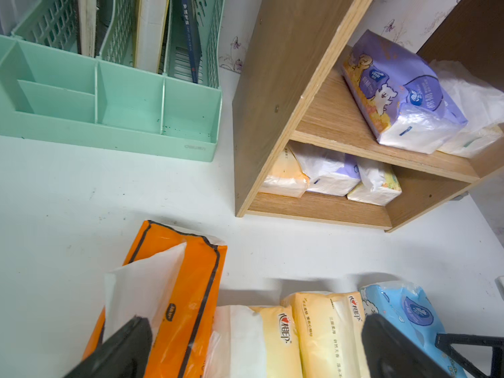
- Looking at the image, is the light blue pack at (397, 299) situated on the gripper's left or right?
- Right, I think.
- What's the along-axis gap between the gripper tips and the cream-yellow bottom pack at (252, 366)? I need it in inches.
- 2.2 inches in the pointing direction.
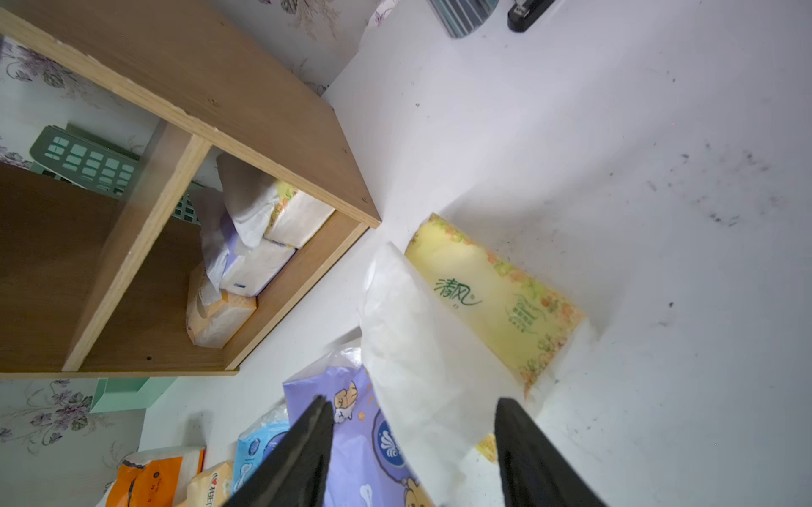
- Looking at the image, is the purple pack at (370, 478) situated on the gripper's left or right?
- Left, I think.
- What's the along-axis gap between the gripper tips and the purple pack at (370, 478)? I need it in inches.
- 1.4 inches in the pointing direction.
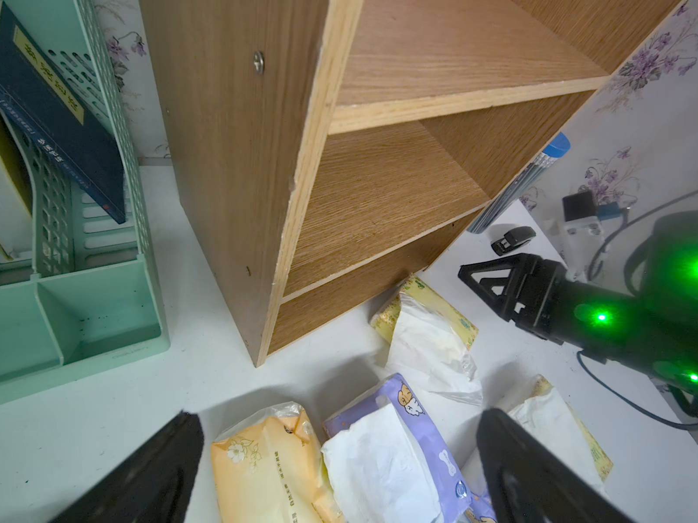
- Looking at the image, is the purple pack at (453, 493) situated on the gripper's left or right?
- Right, I think.
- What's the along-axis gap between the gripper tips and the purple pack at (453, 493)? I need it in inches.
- 4.1 inches in the pointing direction.
